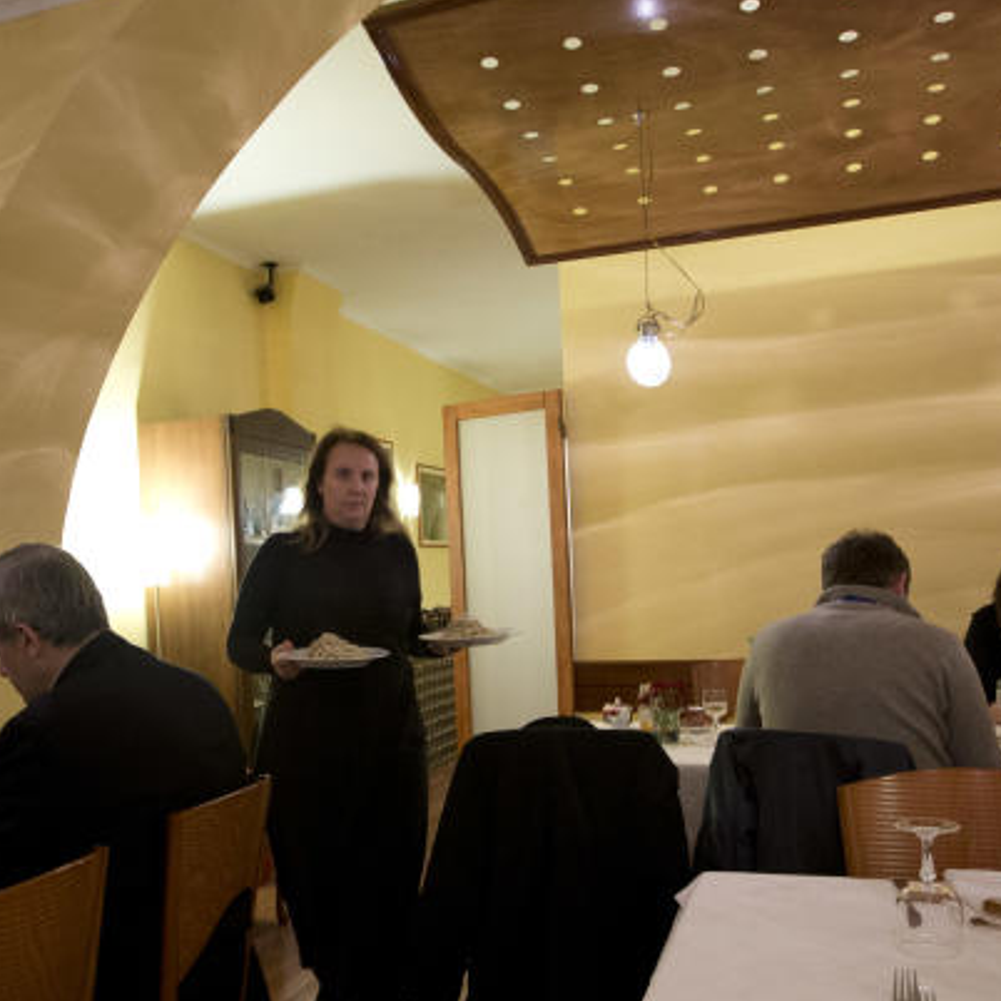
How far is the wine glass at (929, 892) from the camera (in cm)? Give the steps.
Edges: (932, 818), (932, 954)
True span ≈ 18.7 cm
Apparent span = 954 − 818 = 136 px
Focal length ≈ 1150 px
Depth = focal length × true span / apparent span = 1150 × 18.7 / 136 = 158.1 cm
